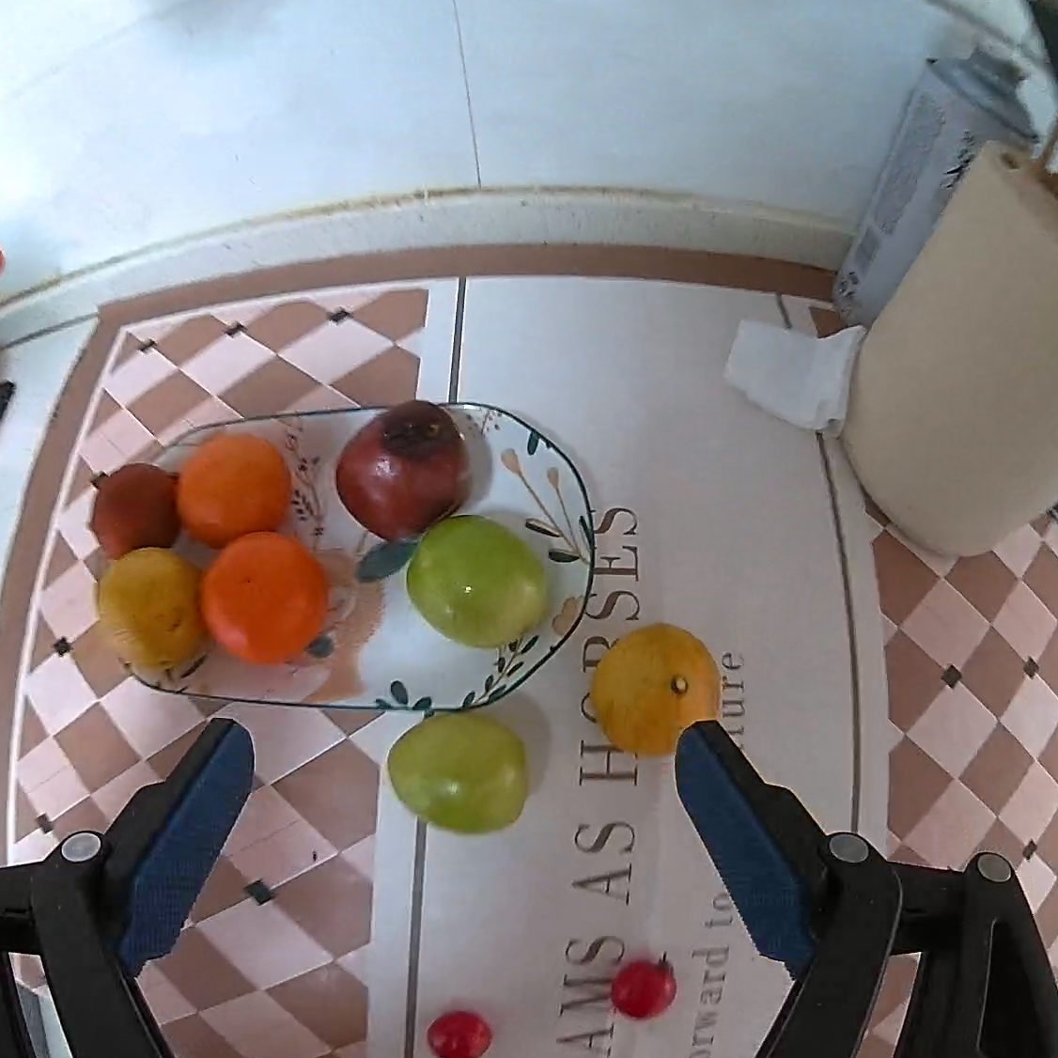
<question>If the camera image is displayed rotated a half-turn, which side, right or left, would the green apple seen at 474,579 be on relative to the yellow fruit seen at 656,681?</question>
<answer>right</answer>
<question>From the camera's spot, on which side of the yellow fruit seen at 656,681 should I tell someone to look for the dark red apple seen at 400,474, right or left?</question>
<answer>left</answer>
